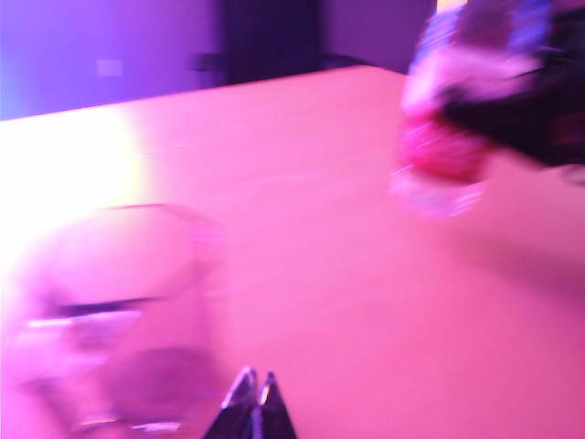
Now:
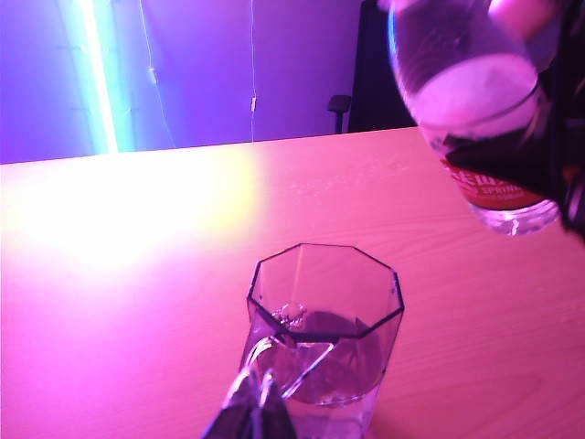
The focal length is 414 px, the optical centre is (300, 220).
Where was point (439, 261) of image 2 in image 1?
[298, 210]
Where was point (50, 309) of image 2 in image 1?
out of view
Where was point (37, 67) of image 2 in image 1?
out of view
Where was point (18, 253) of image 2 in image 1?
out of view
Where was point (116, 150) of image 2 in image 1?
out of view
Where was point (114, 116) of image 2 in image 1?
out of view
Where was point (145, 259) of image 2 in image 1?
out of view
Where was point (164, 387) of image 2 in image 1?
out of view
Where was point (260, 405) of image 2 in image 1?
on the gripper
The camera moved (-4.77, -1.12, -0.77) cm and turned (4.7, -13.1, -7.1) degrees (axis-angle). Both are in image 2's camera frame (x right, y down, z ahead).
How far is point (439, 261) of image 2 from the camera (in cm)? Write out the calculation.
In image 1: (298, 210)
Lens distortion: small
Corrected for the turn = (298, 210) rotated by (-4.7, 13.1, 7.1) degrees = (393, 250)
Shift in x = 393 - 439 = -46 px
Pixels from centre = 393 - 300 = 93 px
Depth = (focal length * move right - pixels from centre * move ahead) / shift = (414 * (-4.77) - 93 * (-0.77)) / (-46) = (-1974.78 - (-71.61)) / (-46) = -1903.17 / (-46) = 41.4 cm
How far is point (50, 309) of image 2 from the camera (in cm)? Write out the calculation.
In image 1: out of view, so can't triangulate
Depth by eye ~ 34.6 cm
